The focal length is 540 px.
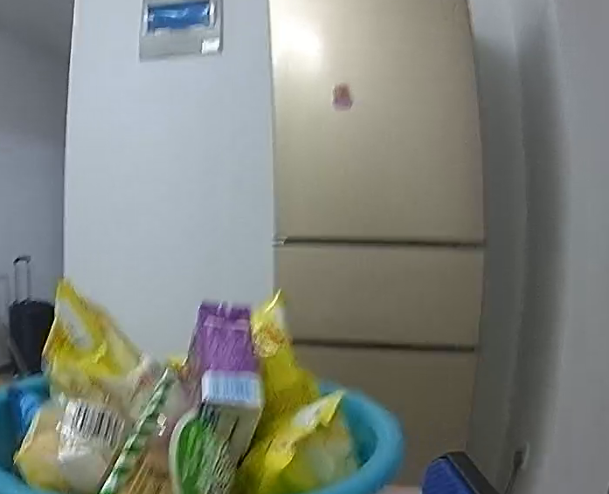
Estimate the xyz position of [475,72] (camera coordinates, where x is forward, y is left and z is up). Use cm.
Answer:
(126.5, -44.5, 44.0)

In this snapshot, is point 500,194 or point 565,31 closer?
point 565,31

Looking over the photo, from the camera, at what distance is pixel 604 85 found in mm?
1284

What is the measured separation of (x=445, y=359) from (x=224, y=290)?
90.6 centimetres

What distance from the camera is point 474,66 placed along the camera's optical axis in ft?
4.155

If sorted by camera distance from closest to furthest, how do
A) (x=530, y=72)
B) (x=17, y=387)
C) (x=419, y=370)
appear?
(x=17, y=387) < (x=419, y=370) < (x=530, y=72)

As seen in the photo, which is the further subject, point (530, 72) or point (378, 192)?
point (530, 72)

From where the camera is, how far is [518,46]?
5.647ft

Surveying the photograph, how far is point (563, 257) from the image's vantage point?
1.373 metres

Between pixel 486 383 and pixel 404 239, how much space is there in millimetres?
803

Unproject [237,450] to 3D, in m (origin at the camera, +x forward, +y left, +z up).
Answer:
(0.333, 0.041, -0.133)

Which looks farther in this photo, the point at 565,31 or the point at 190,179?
the point at 190,179

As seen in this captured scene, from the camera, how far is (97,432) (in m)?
0.296

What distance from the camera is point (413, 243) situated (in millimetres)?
1297

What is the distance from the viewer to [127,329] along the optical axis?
195.7cm

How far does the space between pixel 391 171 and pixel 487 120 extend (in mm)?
701

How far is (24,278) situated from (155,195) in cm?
210.9

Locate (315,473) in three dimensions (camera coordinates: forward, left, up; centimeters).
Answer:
(32.4, -1.1, -14.4)

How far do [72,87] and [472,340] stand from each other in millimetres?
1746

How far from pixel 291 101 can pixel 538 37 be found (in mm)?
842

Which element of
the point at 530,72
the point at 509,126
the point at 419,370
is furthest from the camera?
the point at 509,126

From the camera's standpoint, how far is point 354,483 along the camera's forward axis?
11.65 inches

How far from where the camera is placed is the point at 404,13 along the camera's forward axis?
1286mm
